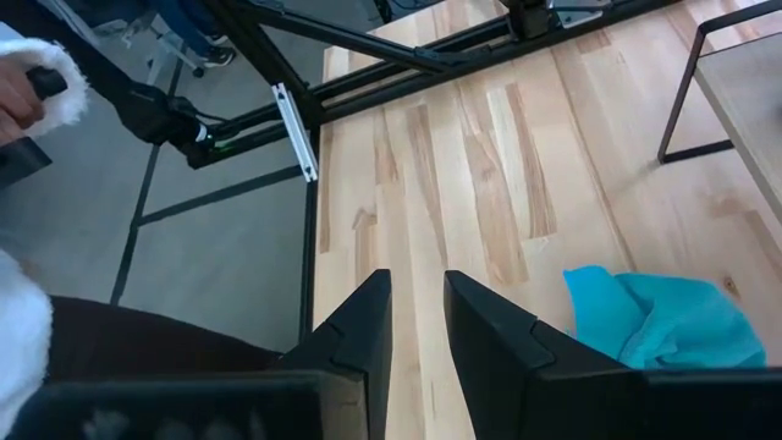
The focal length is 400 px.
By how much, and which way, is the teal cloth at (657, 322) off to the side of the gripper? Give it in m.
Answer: Right 0.202 m
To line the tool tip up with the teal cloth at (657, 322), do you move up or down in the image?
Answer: Down
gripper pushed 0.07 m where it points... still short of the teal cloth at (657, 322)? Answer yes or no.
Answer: Yes
